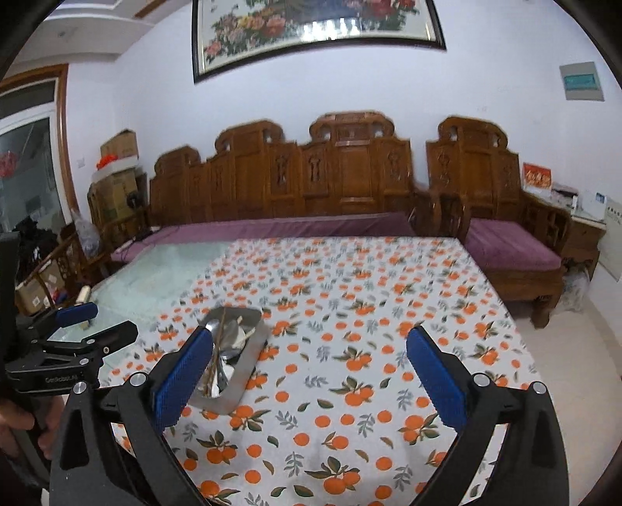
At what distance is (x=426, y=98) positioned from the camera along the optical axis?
108.3cm

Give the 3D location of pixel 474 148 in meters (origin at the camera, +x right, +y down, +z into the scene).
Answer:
(1.021, -0.705, 1.094)

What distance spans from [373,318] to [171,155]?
197.1 cm

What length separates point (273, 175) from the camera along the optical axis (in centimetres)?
146.6

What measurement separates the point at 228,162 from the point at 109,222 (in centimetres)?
107.6

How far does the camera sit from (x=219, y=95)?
4.394 feet

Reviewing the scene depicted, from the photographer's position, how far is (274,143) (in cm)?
141.0

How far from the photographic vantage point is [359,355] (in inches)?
15.12

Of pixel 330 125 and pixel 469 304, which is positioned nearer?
pixel 469 304

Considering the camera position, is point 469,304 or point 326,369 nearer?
point 326,369

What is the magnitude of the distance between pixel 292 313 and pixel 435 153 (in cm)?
130.4

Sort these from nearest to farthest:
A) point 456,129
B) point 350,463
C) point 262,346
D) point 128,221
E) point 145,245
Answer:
point 350,463
point 262,346
point 456,129
point 145,245
point 128,221

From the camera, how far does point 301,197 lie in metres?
1.455

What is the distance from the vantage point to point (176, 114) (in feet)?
4.773

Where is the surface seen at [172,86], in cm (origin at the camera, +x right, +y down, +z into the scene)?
(-113.8, -145.7, 133.7)

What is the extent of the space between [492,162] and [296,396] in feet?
5.333

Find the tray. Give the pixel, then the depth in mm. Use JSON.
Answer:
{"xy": [249, 372], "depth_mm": 359}

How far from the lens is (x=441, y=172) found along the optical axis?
3.981ft
